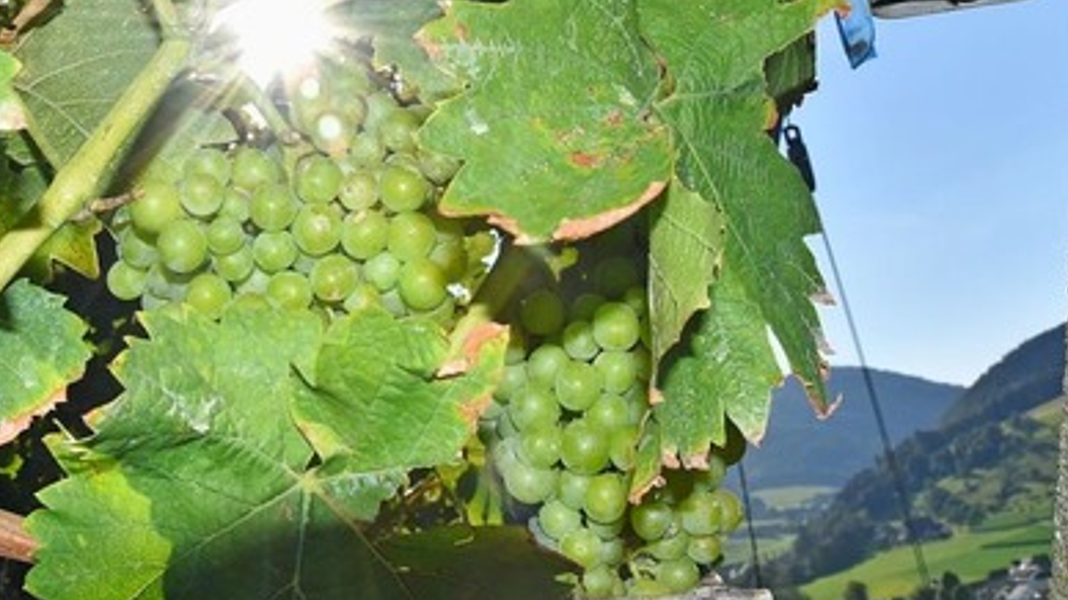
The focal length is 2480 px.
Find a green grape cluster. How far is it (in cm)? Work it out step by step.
Location: (304, 216)
Edges: (114, 235), (483, 227)
Span in pixels = sqrt((483 - 114)^2 + (235 - 227)^2) = 369 px
Physical span ≈ 13.5 cm
Depth = focal length * physical span / span in pixels = 2480 * 13.5 / 369 = 90.7 cm
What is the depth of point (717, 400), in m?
0.858
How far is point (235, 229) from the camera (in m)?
0.906
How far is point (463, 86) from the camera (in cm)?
81.8
